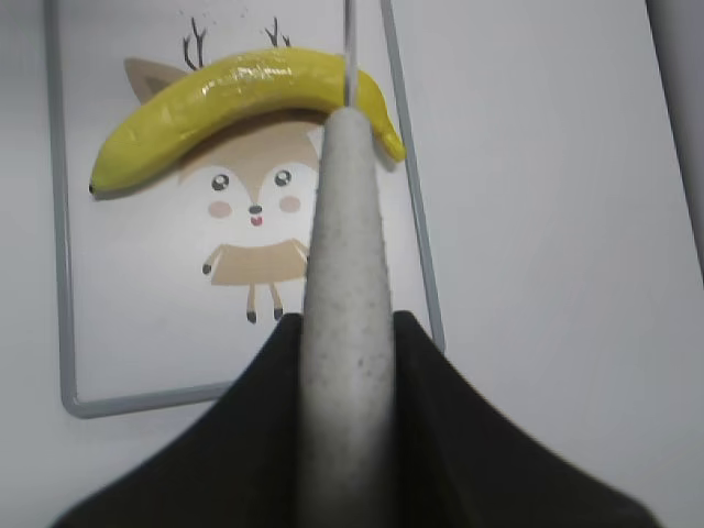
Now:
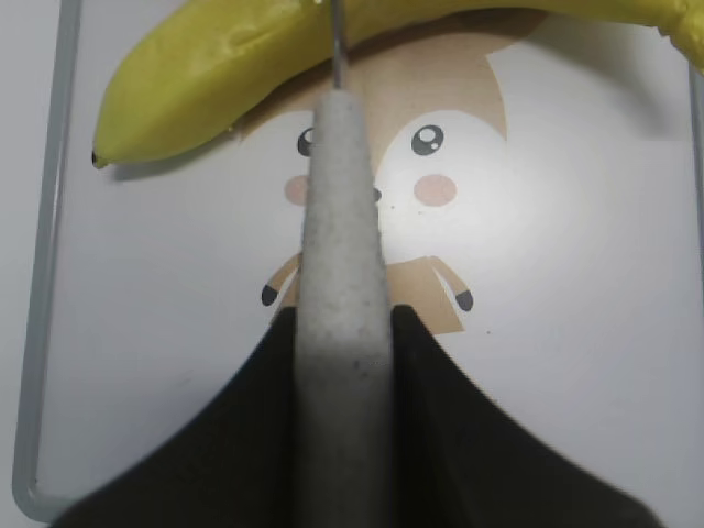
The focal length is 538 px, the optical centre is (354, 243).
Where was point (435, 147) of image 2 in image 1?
[287, 182]
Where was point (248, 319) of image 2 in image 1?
[194, 283]
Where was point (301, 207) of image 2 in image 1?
[218, 218]
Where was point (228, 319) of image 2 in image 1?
[182, 285]
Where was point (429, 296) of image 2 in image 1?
[293, 258]
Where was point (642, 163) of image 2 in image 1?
[386, 183]
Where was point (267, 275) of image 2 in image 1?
[204, 257]
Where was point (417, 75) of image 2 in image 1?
[273, 144]
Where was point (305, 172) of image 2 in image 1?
[217, 199]
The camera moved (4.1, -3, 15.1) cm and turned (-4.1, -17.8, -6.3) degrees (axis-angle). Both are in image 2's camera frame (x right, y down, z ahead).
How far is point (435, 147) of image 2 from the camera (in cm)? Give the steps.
In image 1: (287, 182)
Lens distortion: small
Without the rotation = (287, 182) rotated by (4.1, 17.8, 6.3) degrees = (465, 144)
Shift in x = 465 - 435 = 30 px
Pixels from centre = 465 - 354 = 111 px
Depth = (focal length × move right - pixels from centre × move ahead) / shift = (538 × 4.1 - 111 × 15.1) / 30 = (2205.8 - 1676.1) / 30 = 529.7 / 30 = 17.7 cm
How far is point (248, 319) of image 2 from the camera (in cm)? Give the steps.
In image 1: (194, 283)
Lens distortion: small
Without the rotation = (194, 283) rotated by (4.1, 17.8, 6.3) degrees = (364, 235)
Shift in x = 364 - 248 = 116 px
Pixels from centre = 364 - 354 = 10 px
Depth = (focal length × move right - pixels from centre × move ahead) / shift = (538 × 4.1 - 10 × 15.1) / 116 = (2205.8 - 151) / 116 = 2054.8 / 116 = 17.7 cm
